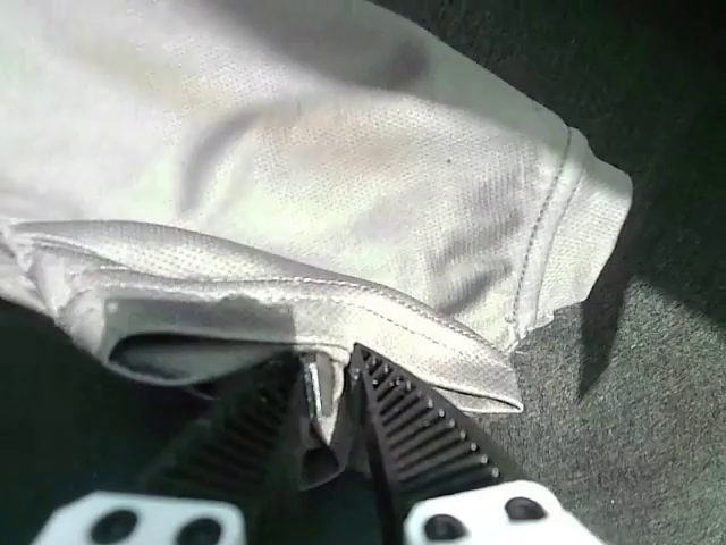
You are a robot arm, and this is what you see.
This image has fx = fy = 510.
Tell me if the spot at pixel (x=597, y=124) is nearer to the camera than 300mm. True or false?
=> true
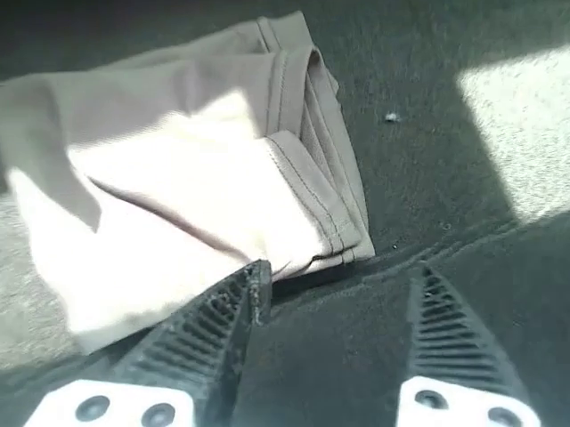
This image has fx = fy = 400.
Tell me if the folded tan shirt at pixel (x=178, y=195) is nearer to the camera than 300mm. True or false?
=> true
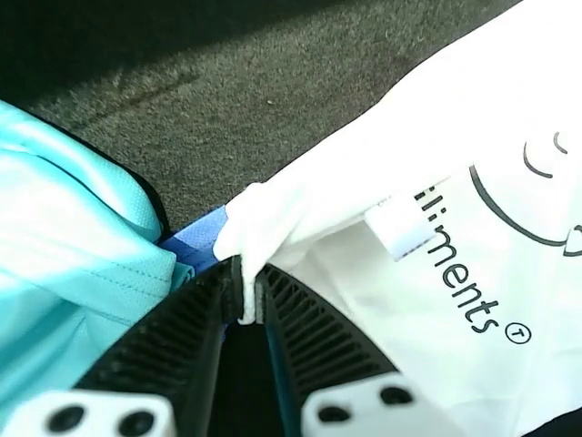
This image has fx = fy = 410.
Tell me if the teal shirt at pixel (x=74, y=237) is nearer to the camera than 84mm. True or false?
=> false
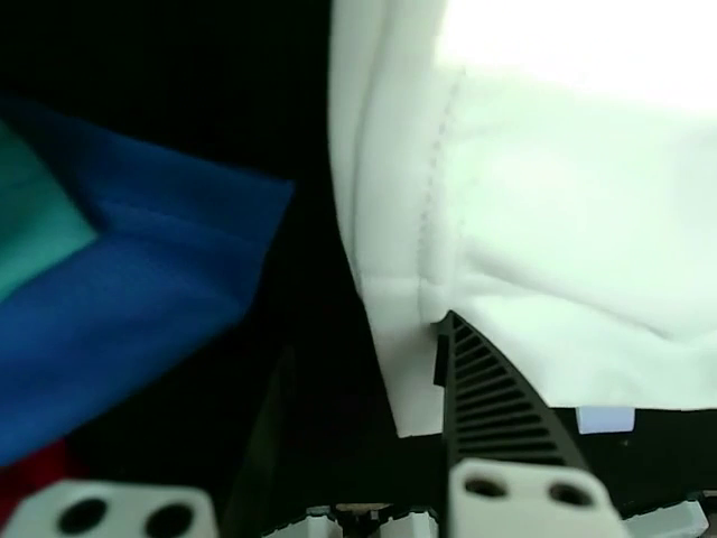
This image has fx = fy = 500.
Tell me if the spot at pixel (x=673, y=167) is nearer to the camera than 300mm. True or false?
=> true
